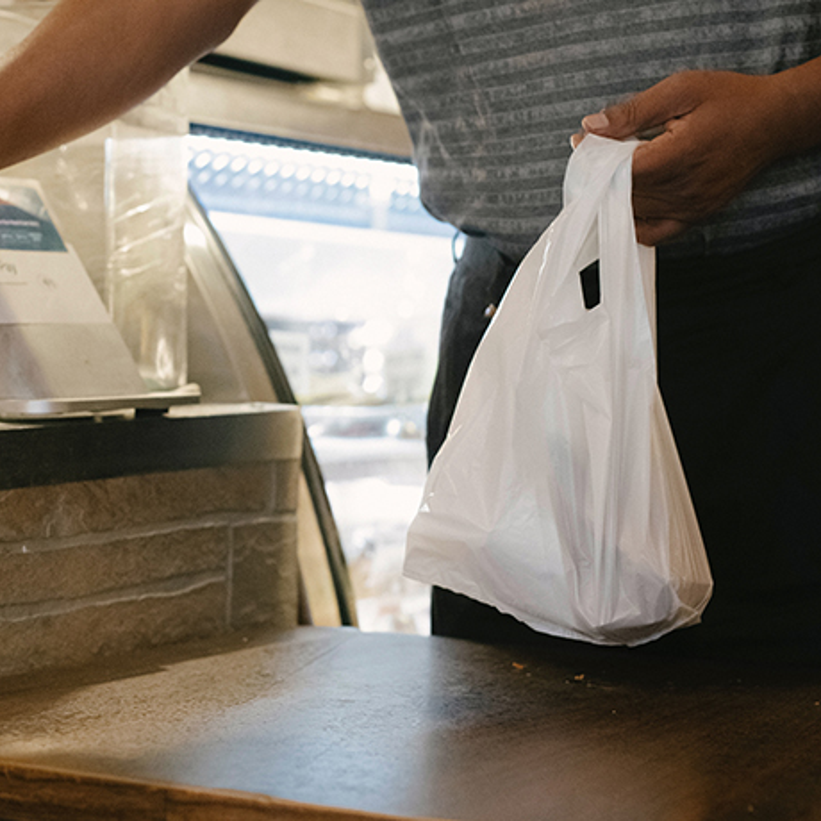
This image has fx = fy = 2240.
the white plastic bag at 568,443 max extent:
1.1 feet
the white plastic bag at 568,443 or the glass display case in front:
The white plastic bag
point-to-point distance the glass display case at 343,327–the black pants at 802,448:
3.6 feet
